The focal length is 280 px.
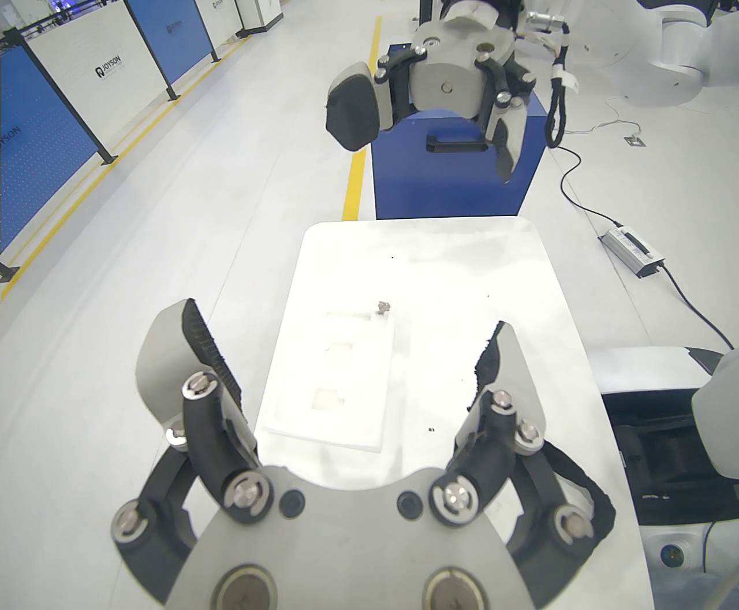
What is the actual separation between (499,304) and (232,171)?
2.320m

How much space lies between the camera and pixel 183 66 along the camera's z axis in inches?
137.86

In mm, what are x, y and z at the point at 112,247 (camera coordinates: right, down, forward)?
(-1679, -433, 1838)

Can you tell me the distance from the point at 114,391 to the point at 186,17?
4969mm

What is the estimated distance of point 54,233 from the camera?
2062 mm

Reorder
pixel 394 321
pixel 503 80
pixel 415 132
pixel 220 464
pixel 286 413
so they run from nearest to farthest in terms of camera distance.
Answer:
pixel 220 464, pixel 503 80, pixel 286 413, pixel 394 321, pixel 415 132

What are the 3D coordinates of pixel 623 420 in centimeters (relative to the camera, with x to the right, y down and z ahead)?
(73.9, 30.2, 70.5)

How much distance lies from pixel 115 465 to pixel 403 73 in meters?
1.547

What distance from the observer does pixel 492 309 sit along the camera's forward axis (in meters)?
0.567

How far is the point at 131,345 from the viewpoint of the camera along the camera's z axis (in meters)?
1.373

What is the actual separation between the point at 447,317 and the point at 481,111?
1.381 ft

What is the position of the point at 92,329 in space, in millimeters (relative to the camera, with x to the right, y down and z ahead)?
(-1462, 110, 1463)

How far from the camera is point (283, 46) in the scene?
4058 mm

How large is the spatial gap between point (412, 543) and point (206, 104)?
14.008 feet

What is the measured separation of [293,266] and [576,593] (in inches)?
58.97

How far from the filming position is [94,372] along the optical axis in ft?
4.290

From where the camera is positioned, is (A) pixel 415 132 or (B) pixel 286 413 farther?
(A) pixel 415 132

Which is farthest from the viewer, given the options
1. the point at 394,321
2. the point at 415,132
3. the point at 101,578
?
the point at 101,578

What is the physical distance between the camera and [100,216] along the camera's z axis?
82.25 inches

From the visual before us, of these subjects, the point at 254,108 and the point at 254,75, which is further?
the point at 254,75

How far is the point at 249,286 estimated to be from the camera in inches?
58.54

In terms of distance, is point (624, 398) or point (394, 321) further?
point (624, 398)

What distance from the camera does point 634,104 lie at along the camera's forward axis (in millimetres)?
2092
